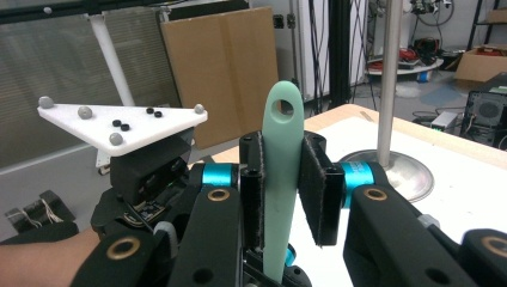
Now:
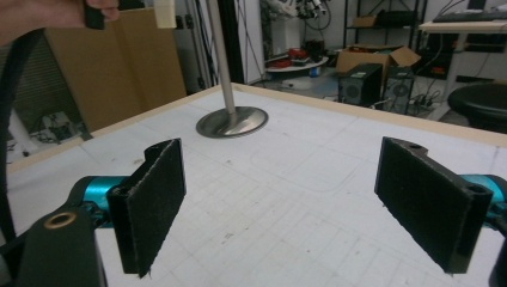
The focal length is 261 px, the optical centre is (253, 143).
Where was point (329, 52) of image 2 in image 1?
[446, 52]
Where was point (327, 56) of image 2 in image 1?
[441, 58]
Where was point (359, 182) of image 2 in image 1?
out of view
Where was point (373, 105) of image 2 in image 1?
out of view
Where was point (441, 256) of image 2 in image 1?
on the gripper
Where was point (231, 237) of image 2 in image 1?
out of view
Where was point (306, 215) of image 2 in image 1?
out of view
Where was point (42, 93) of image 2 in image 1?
[154, 86]
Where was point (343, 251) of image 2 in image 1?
out of view
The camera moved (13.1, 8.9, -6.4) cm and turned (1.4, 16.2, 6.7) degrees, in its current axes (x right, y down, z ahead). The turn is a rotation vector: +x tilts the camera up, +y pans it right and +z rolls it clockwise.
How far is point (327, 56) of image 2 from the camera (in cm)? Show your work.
In image 1: (441, 58)
Lens distortion: small
Corrected for the turn = (441, 58) rotated by (-1.4, -16.2, -6.7) degrees = (336, 62)
Parallax in x = 336 - 327 = 9 px, too small to triangulate
Depth by eye ≈ 347.1 cm
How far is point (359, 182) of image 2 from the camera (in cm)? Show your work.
In image 1: out of view, so can't triangulate
Depth by eye ≈ 32.6 cm
